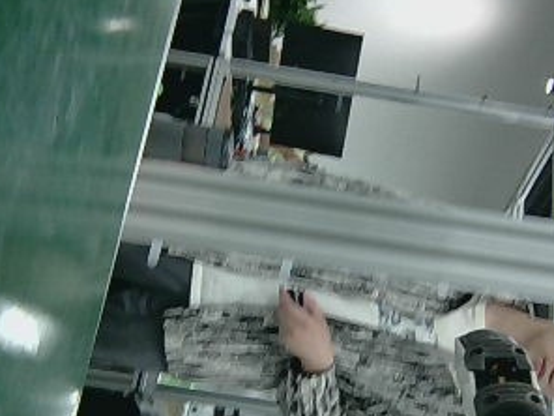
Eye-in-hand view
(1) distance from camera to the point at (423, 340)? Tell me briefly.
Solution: Its depth is about 166.3 cm.
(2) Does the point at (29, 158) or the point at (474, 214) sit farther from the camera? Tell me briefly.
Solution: The point at (474, 214).
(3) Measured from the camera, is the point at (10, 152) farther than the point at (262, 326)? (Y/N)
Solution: N
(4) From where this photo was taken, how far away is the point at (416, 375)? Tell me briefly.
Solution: Somewhere near 168.2 cm.
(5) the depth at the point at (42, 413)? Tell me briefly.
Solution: Maybe 36.1 cm.
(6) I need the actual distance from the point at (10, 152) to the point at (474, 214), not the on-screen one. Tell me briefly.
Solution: The distance is about 48.4 cm.
